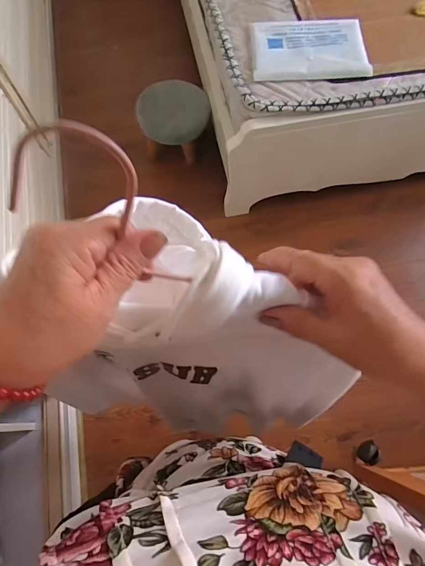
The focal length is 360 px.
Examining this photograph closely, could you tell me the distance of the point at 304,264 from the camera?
25.7 cm

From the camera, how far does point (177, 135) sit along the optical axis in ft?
4.448

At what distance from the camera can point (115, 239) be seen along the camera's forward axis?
19.8 cm

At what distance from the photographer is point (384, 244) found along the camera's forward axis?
129.4cm

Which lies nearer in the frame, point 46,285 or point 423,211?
point 46,285

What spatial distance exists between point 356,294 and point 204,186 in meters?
1.248

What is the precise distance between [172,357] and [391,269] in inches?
43.62

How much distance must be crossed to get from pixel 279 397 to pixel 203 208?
1.041 meters

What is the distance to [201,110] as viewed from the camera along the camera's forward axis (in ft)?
4.522

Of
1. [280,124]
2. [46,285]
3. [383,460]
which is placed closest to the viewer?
[46,285]

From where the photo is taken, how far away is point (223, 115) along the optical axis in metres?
1.216

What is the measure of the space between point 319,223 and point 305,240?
86mm

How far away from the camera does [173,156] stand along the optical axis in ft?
4.686

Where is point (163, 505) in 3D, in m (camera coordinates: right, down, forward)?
(-0.029, 0.131, 0.212)

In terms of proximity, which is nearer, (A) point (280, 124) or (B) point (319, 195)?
(A) point (280, 124)

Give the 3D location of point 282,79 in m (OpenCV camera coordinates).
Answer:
(0.192, -0.564, 0.999)

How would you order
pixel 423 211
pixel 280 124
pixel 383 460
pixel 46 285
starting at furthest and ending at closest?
pixel 423 211
pixel 383 460
pixel 280 124
pixel 46 285

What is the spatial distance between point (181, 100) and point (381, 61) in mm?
680

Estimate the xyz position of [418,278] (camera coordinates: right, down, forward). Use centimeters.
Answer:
(71.8, -1.7, 125.7)

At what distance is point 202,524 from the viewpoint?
19.7 centimetres

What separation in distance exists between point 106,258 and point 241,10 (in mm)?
1229

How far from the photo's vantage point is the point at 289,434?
3.679 feet

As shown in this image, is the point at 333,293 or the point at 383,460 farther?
the point at 383,460
